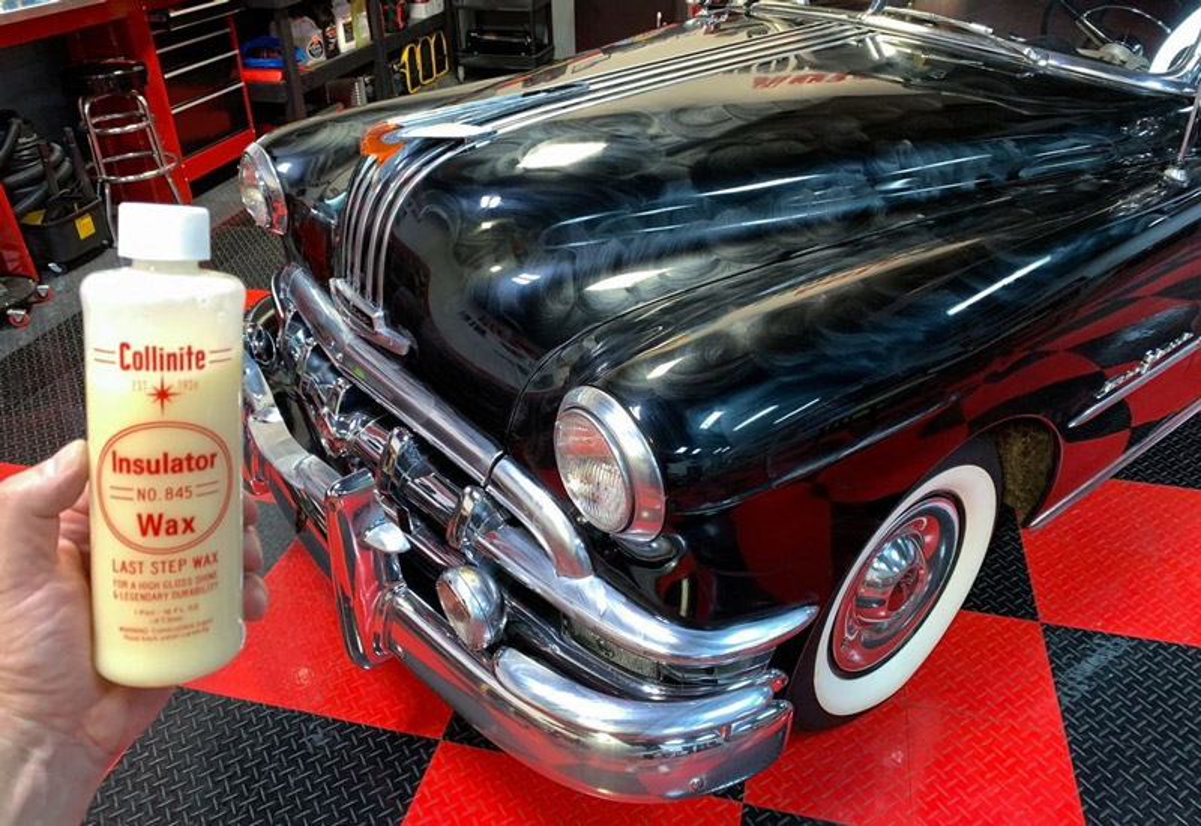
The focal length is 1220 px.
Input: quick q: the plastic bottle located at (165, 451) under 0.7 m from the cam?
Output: yes
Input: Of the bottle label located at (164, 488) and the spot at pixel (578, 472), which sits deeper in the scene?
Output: the spot at pixel (578, 472)
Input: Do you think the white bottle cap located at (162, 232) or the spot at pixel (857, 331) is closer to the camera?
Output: the white bottle cap located at (162, 232)
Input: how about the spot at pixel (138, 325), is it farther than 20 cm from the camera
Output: yes
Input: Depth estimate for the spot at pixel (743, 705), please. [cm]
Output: approx. 65.0 cm
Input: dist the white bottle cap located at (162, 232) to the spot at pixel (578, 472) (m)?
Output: approx. 0.256 m
